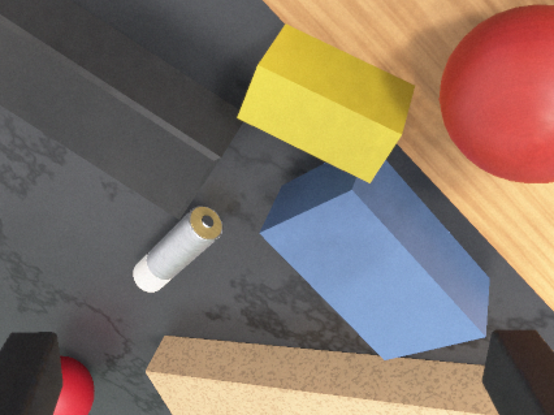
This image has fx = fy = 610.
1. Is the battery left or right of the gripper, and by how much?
2.8 cm left.
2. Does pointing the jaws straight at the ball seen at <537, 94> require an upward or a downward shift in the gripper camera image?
Up.
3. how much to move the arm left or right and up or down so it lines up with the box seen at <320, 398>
2.5 cm right, 9.7 cm down.
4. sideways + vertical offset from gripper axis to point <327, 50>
1.8 cm right, 4.6 cm up.
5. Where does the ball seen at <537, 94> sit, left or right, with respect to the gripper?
Right.
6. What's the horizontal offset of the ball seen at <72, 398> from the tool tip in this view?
9.1 cm left.
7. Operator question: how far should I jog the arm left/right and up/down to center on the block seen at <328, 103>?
1.6 cm right, 3.7 cm up.
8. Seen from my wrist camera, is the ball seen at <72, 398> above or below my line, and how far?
15.7 cm down.
